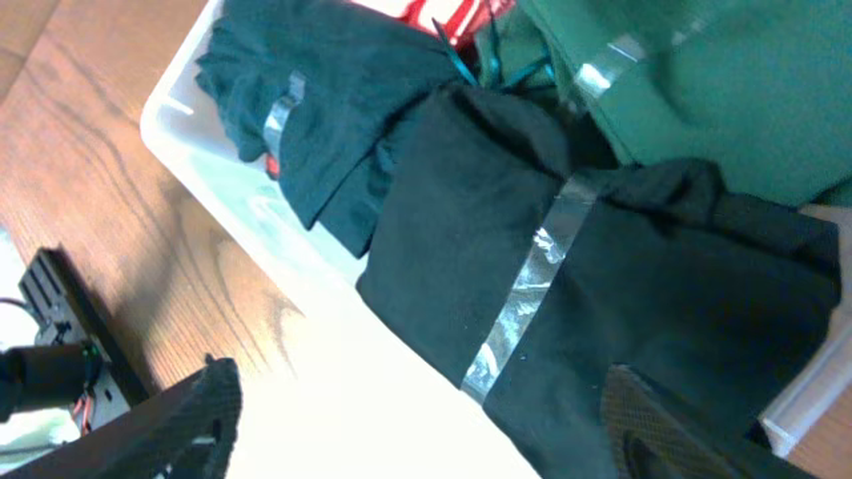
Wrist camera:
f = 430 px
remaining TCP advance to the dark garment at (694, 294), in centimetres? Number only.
5.7
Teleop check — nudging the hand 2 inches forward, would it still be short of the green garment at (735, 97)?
Yes.
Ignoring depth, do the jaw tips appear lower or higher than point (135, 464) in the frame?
Higher.
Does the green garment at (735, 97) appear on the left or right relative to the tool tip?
right
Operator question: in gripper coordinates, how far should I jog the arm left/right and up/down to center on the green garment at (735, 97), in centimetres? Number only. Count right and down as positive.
[11.2, -5.3]
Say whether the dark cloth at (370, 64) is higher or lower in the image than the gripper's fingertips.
Higher.
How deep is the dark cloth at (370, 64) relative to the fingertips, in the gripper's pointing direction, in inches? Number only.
6.5
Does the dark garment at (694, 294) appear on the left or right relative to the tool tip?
right
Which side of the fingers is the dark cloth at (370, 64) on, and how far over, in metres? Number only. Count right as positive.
-0.027
